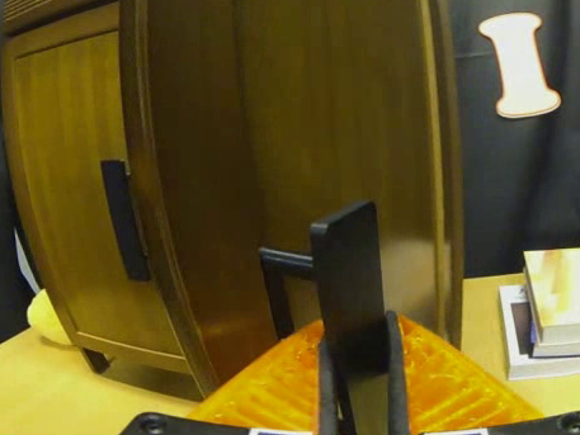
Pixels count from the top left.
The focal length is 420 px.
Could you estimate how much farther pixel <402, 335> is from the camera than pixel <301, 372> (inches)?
0.8
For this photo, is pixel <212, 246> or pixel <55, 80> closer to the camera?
pixel <212, 246>
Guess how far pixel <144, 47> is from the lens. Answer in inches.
4.0
